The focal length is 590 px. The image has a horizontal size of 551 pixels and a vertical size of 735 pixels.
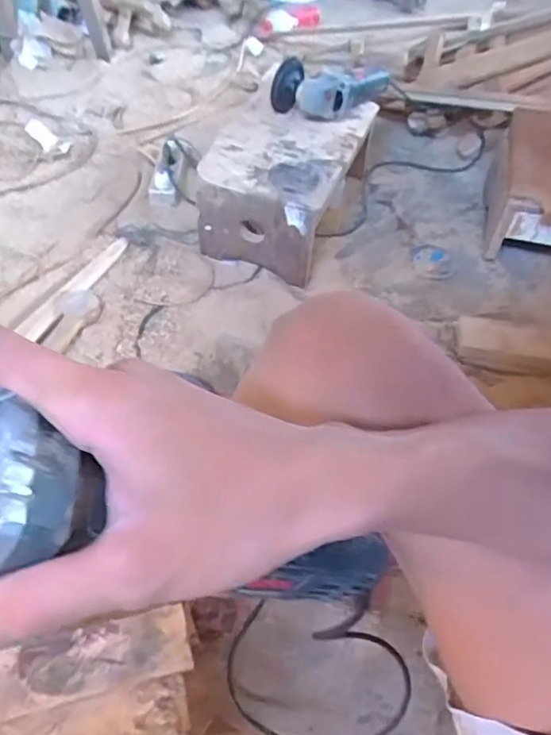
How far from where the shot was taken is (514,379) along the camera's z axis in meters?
1.003

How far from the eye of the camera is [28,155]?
1.290m

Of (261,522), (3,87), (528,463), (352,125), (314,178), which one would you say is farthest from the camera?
(3,87)

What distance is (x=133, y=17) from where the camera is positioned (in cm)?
163.4

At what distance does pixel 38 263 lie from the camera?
3.707 feet

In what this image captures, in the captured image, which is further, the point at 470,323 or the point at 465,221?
the point at 465,221

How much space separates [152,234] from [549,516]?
100.1cm

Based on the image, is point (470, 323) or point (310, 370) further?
point (470, 323)

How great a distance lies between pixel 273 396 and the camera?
1.229 feet

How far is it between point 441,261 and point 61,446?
1.073 metres

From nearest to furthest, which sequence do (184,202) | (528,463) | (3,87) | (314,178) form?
(528,463), (314,178), (184,202), (3,87)

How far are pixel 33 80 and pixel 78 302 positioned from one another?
36.23 inches

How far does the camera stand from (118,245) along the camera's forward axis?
1133mm

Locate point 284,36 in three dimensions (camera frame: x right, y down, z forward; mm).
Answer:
(25, -908, 1620)

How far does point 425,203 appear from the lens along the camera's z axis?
1266 mm

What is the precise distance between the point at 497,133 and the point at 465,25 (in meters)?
0.257

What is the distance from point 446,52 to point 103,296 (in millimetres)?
968

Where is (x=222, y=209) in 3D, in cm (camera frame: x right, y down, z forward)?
(-9.3, -27.9, 103.8)

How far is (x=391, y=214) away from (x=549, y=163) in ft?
1.038

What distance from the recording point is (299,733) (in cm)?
68.0

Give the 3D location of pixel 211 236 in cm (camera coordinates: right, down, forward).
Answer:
(-11.9, -24.4, 110.2)

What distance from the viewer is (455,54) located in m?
1.345

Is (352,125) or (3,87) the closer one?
(352,125)
